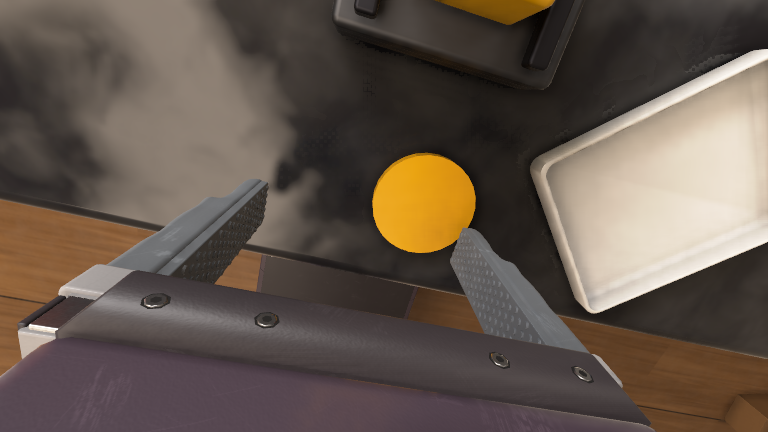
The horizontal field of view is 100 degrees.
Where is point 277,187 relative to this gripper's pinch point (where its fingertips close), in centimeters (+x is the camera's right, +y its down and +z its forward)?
(-5.5, -2.2, 1.5)

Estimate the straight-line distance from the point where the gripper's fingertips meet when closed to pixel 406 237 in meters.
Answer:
0.035

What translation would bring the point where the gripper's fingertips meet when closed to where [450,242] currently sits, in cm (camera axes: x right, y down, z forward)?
(5.4, 1.2, 2.6)

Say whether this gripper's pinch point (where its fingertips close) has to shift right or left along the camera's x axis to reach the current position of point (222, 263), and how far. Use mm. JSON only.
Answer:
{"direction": "left", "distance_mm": 51}

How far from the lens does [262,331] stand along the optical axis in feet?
0.202

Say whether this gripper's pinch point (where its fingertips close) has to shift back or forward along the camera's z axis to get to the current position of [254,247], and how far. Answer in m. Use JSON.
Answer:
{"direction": "forward", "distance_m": 0.030}

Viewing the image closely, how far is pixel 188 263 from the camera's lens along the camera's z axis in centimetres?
9.6

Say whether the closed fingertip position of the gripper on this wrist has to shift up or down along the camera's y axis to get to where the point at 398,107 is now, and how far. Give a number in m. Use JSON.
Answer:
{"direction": "up", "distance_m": 0.067}

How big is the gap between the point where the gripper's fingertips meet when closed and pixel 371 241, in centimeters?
3.4

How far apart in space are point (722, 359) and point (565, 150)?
1768 millimetres

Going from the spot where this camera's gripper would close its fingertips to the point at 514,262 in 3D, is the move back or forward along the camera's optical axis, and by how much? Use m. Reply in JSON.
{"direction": "forward", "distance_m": 0.043}

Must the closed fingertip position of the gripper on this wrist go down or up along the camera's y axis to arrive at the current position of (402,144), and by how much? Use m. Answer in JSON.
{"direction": "up", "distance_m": 0.048}

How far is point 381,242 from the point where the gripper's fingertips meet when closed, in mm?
36

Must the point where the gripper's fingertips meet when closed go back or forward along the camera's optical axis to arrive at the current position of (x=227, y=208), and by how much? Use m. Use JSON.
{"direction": "back", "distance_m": 0.055}

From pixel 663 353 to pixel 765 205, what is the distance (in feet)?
4.739

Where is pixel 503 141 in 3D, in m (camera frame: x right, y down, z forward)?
(0.072, -0.045, 0.197)

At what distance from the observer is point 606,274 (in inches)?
9.11

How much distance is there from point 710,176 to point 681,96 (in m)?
0.070

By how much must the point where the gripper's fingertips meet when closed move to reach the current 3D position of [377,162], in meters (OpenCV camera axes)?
(0.007, -0.037, 0.013)

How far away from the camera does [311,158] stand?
0.641ft
